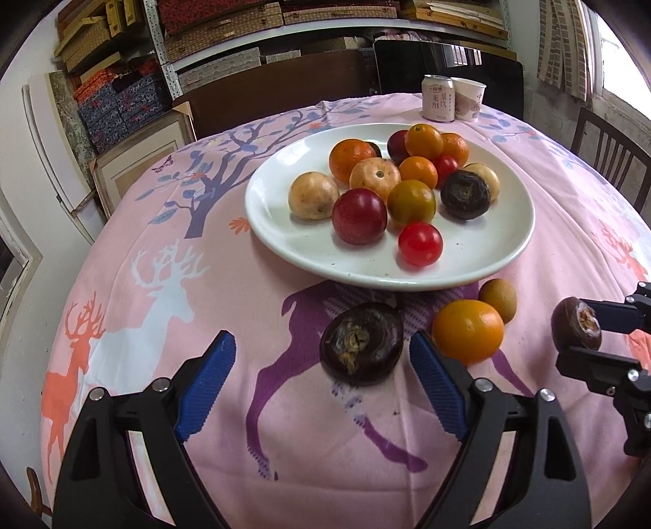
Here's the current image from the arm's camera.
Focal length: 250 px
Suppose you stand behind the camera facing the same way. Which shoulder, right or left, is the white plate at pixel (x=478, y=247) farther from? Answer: Left
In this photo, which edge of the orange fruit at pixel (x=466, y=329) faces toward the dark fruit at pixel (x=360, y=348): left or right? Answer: Left
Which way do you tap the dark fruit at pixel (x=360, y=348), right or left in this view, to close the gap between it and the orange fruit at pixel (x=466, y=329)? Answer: Right
